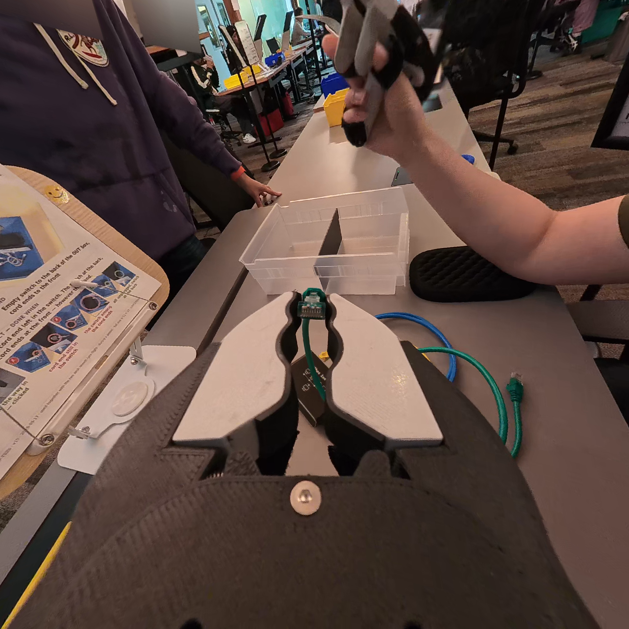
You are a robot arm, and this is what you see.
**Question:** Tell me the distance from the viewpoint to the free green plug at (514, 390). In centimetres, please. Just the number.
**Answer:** 30.6

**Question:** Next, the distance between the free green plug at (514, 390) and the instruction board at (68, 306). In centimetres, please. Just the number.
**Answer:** 54.7

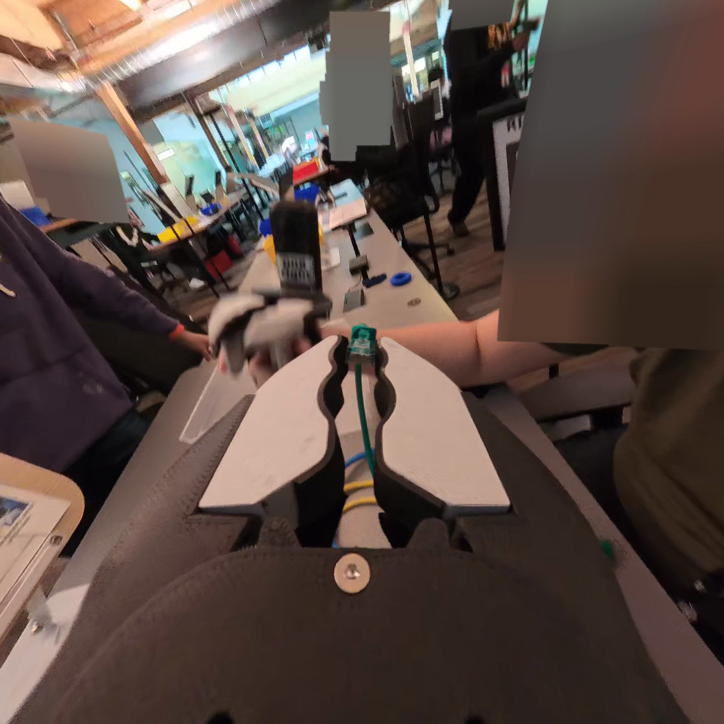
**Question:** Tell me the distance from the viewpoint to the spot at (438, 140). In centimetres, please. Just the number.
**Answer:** 373.4

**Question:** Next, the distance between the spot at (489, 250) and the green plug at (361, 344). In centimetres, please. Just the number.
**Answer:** 260.8

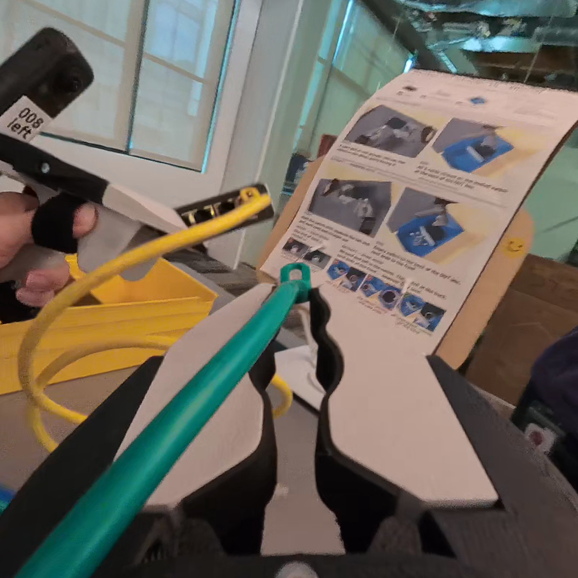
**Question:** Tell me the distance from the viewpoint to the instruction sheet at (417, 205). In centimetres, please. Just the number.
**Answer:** 51.8

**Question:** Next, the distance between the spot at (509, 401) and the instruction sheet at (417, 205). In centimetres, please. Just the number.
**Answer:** 253.5

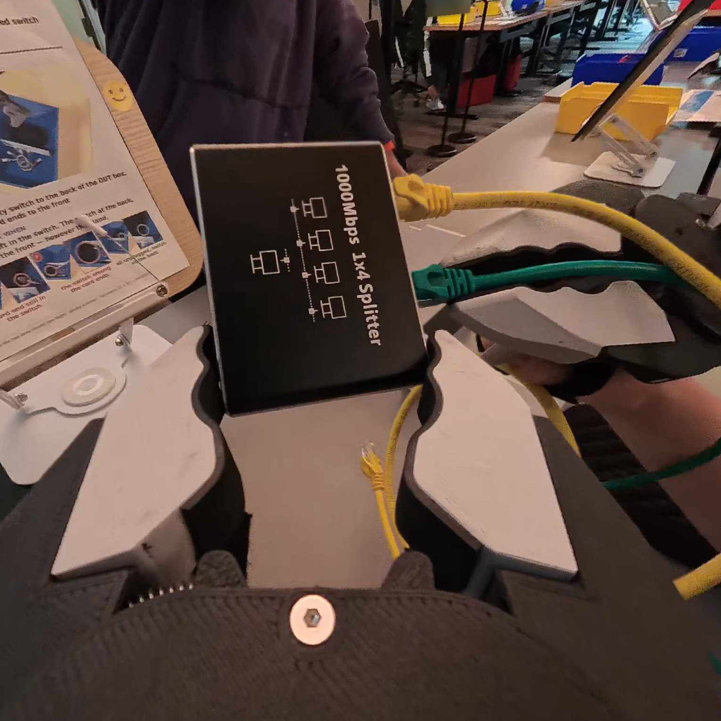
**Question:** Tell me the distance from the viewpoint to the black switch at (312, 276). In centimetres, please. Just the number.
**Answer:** 11.2

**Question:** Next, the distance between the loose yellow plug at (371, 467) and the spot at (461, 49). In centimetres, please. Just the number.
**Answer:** 422.1

